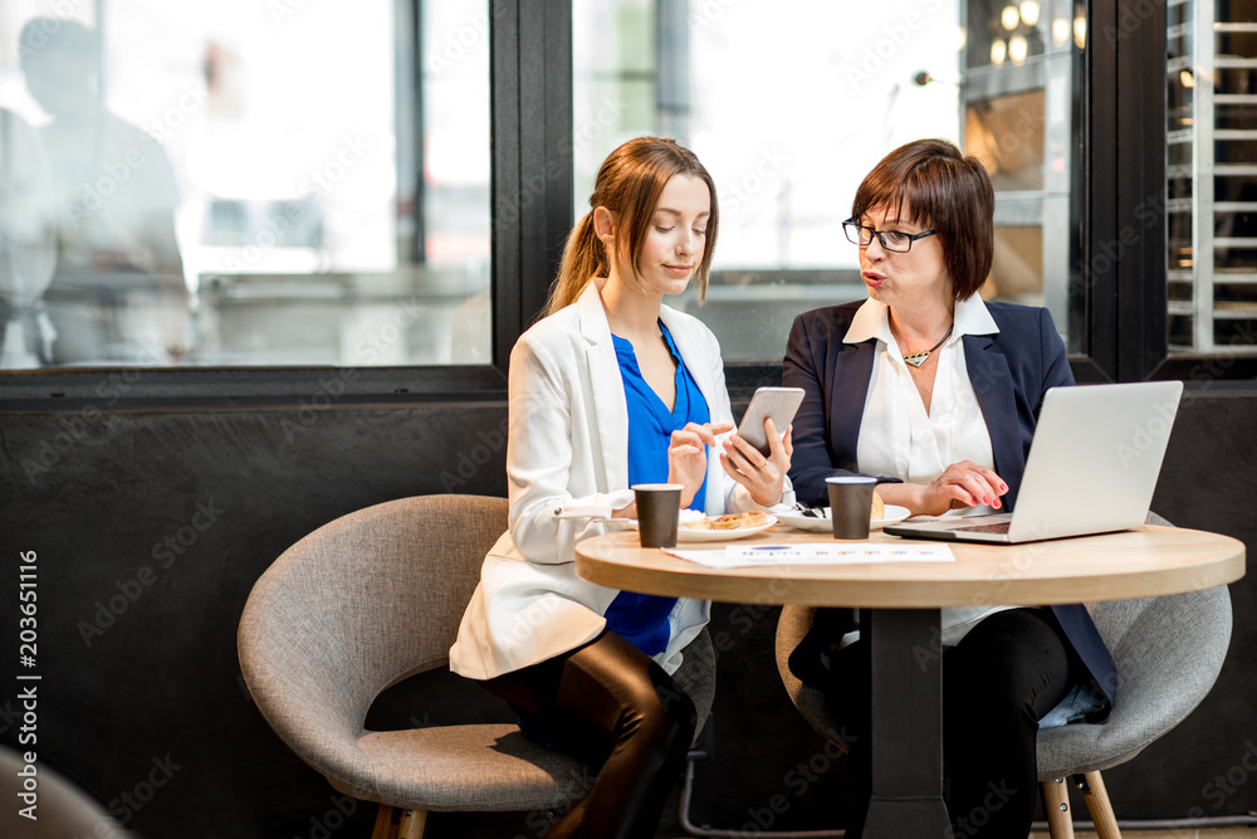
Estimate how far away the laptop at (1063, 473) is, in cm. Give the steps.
Edges: (885, 527), (1148, 512)
Actual span: about 35.3 cm
Apparent span = sqrt((1148 - 885)^2 + (527 - 512)^2) = 263 px
Focal length: about 2760 px
Depth = focal length * actual span / apparent span = 2760 * 35.3 / 263 = 370.4 cm
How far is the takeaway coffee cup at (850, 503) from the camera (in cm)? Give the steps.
Edges: (850, 475), (850, 539)
Actual span: about 8.6 cm
Apparent span = 539 - 475 = 64 px
Depth = focal length * actual span / apparent span = 2760 * 8.6 / 64 = 370.9 cm
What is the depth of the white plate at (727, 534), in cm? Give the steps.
Edges: (678, 531), (777, 522)
Actual span: about 13.6 cm
Apparent span = sqrt((777 - 678)^2 + (531 - 522)^2) = 99 px
Depth = focal length * actual span / apparent span = 2760 * 13.6 / 99 = 379.2 cm
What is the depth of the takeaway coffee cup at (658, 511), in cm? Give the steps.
Edges: (658, 483), (658, 547)
Actual span: about 8.6 cm
Apparent span = 547 - 483 = 64 px
Depth = focal length * actual span / apparent span = 2760 * 8.6 / 64 = 370.9 cm
